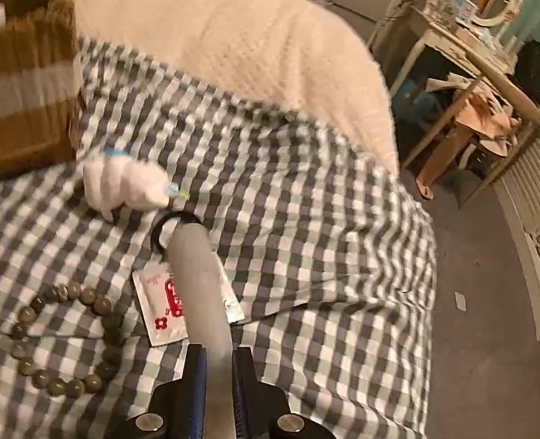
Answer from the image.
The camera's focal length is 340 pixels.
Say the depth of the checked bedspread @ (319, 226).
about 27.1 centimetres

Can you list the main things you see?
Beaded bracelet, white toy, packet, pale cylinder, cardboard box, checked cloth

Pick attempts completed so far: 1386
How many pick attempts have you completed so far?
1386 pick attempts

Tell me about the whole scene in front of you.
A black and white checked cloth is spread out, with a beaded bracelet, a small white toy, a white and red packet and a pale cylindrical object on it. Part of a brown cardboard box shows at the left, and dark gripper fingers reach in from the bottom. Beyond the cloth are a cream cover, a grey floor and some wooden furniture.

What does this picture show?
It shows a few small items and part of a cardboard box on a checked cloth, with a gripper at the bottom edge and a room in the background.

